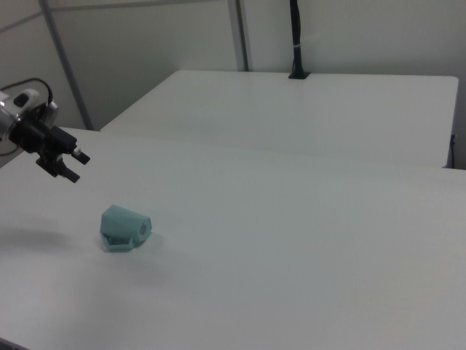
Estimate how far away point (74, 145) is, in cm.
99.8
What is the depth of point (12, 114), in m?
0.975
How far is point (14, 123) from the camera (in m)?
0.980
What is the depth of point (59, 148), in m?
0.999
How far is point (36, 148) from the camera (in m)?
1.026
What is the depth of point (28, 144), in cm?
99.3
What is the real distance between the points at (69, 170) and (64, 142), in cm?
12.2
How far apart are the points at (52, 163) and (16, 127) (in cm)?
11.4
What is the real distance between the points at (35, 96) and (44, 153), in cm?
13.1
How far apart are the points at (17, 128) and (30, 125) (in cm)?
3.1
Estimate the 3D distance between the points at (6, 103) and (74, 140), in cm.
16.8
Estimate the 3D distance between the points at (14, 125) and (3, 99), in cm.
6.2
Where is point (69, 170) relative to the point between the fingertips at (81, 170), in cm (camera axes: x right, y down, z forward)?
-4.1, 0.1, 3.1
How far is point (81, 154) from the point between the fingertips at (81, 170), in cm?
5.9
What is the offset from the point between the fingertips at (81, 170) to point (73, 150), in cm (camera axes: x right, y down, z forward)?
-0.1, -4.4, -5.0
